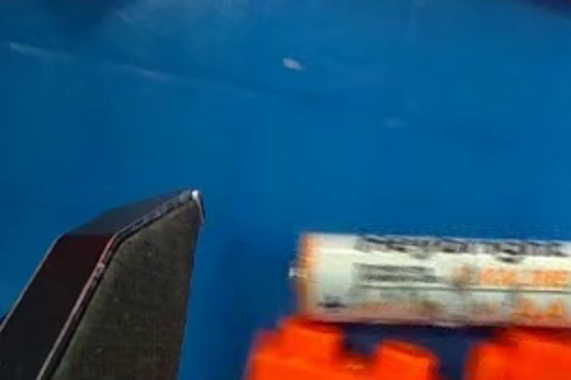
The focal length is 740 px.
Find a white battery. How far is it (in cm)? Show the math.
Pixel: (420, 280)
Opposite edges: (451, 325), (454, 239)
Apparent span = √((454 − 451)² + (325 − 239)²) = 86 px
Physical span ≈ 1.3 cm
Distance from the camera = focal length × physical span ÷ apparent span = 740 × 1.3 ÷ 86 = 11.2 cm
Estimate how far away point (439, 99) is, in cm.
12.2
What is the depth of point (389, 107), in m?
0.121
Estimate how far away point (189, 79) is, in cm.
11.8
